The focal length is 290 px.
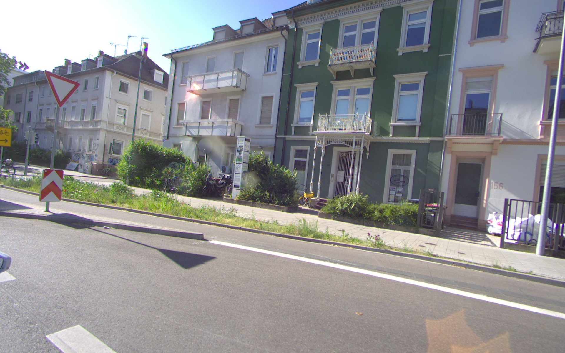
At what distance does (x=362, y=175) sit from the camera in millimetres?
16545

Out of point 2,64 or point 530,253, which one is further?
point 2,64

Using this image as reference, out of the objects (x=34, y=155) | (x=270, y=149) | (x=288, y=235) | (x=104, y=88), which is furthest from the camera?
(x=34, y=155)

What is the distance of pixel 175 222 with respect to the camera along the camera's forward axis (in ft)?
27.4

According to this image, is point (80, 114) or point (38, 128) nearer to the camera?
point (80, 114)

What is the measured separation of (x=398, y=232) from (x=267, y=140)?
1182 centimetres

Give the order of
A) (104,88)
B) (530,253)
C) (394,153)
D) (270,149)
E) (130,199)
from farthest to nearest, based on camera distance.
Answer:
(104,88)
(270,149)
(394,153)
(130,199)
(530,253)

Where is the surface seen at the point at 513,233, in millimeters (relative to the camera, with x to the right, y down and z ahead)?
(7423, 1514, 9365)

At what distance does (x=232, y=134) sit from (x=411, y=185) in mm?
12169

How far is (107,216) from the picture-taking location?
8.03 m

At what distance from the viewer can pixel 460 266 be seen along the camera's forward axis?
6650 millimetres

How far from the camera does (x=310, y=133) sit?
60.4ft

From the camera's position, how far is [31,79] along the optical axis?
46017mm

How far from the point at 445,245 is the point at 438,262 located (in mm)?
2401

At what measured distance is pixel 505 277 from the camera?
6.19m

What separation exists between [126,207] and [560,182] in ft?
56.5

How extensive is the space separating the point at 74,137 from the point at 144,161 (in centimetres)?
2343

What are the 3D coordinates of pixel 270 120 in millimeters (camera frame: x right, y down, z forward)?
(-932, -4338, 20415)

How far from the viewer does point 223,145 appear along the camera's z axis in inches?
881

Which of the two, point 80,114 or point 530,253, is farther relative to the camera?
point 80,114

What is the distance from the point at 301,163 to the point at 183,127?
10.8 m

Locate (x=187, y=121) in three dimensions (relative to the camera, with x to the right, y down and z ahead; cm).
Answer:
(-818, -519, 2479)

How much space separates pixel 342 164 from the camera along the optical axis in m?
17.8
